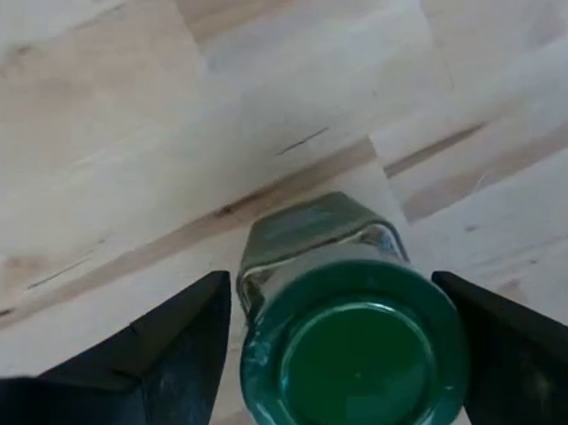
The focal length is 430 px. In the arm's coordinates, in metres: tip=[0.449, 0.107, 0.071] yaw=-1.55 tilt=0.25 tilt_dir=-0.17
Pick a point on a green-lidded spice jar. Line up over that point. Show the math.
Green-lidded spice jar: at (354, 353)
Where the gripper would land: (334, 289)
Gap right in the picture ≈ 0.000 m
Gap up in the picture ≈ -0.005 m
Picture right, in the arm's axes = (cos(yaw), sin(yaw)) = (cos(-1.55), sin(-1.55)) = (0.021, -1.000)
Picture up, in the arm's axes = (-sin(yaw), cos(yaw)) = (1.000, 0.021)
Move = gap right × picture right + gap up × picture up = 0.000 × (0.021, -1.000) + (-0.005) × (1.000, 0.021) = (-0.005, 0.000) m
New position = tip + move = (0.449, 0.107) + (-0.005, 0.000) = (0.444, 0.107) m
Length of the move = √((-0.005)² + 0.000²) = 0.005 m
Already lined up (within 0.02 m)? 0.005 < 0.02, so yes
